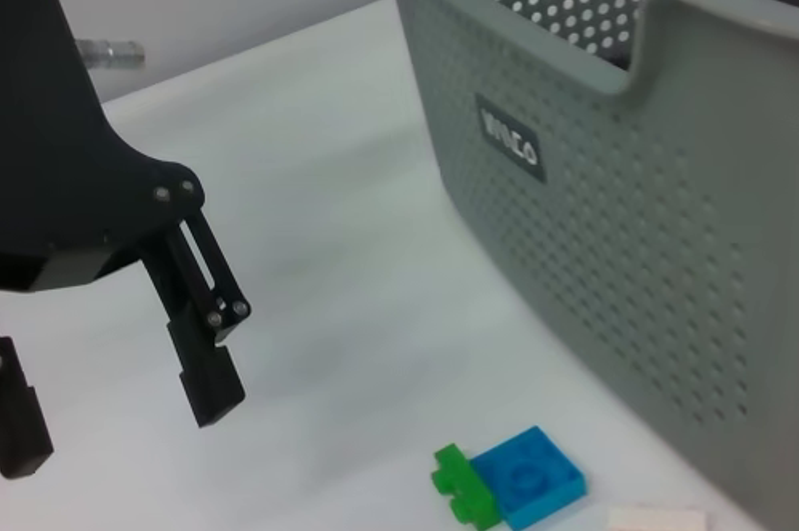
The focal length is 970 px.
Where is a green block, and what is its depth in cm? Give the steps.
Position in the image: (466, 485)
Opposite edges: (437, 451), (488, 528)
Apparent span = sqrt((488 - 437)^2 + (528 - 451)^2) = 92 px
Actual span ≈ 3.5 cm
Depth = focal length * actual span / apparent span = 970 * 3.5 / 92 = 36.9 cm
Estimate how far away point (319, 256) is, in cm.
51.9
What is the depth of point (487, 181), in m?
0.421
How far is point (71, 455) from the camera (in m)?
0.445
